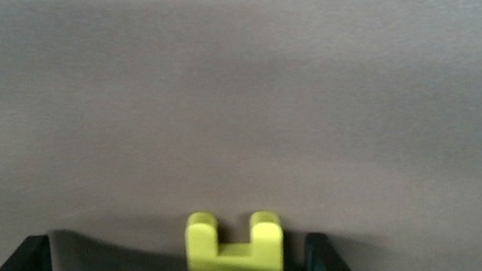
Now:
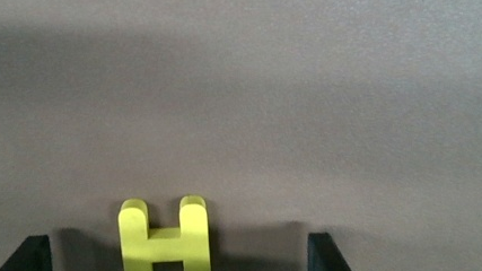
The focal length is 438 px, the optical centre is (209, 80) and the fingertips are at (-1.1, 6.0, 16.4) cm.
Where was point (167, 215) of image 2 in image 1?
[238, 230]
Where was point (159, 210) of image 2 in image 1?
[229, 225]
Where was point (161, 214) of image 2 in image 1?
[231, 229]
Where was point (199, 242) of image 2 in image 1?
[271, 261]
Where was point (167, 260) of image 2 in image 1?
out of view
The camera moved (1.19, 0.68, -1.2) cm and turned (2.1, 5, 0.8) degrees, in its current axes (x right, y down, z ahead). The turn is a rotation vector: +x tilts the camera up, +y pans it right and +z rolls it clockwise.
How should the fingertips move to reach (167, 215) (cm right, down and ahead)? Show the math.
Same point in image 1: (238, 230)
Lens distortion: small
With the camera's turn undone = (238, 230) rotated by (-2.1, -5, -0.8) degrees = (202, 248)
Shift in x = 202 - 167 = 35 px
Pixels from centre = 202 - 209 = -7 px
Depth = (focal length · move right - pixels from centre · move ahead) / shift = (438 · 1.19 - (-7) · (-1.2)) / 35 = (521.22 - 8.4) / 35 = 512.82 / 35 = 14.7 cm
Right of the camera = (x - centre x) · depth / focal length = (167 - 209) · 14.7 / 438 = -1.4 cm
Down from the camera = (y - centre y) · depth / focal length = (215 - 80) · 14.7 / 438 = 4.5 cm
Offset = (right, down, depth) - fingertips = (-1.4, 4.5, 14.7) - (-1.1, 6.0, 16.4) = (-0.3, -1.5, -1.7) cm
Between the fingers? maybe
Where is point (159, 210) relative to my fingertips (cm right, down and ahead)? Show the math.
Same point in image 1: (229, 225)
Lens distortion: small
With the camera's turn undone = (229, 225) rotated by (-2.1, -5, -0.8) degrees = (193, 243)
Shift in x = 193 - 159 = 34 px
Pixels from centre = 193 - 209 = -16 px
Depth = (focal length · move right - pixels from centre · move ahead) / shift = (438 · 1.19 - (-16) · (-1.2)) / 34 = (521.22 - 19.2) / 34 = 502.02 / 34 = 14.8 cm
Right of the camera = (x - centre x) · depth / focal length = (159 - 209) · 14.8 / 438 = -1.7 cm
Down from the camera = (y - centre y) · depth / focal length = (210 - 80) · 14.8 / 438 = 4.4 cm
Offset = (right, down, depth) - fingertips = (-1.7, 4.4, 14.8) - (-1.1, 6.0, 16.4) = (-0.6, -1.6, -1.6) cm
Between the fingers? maybe
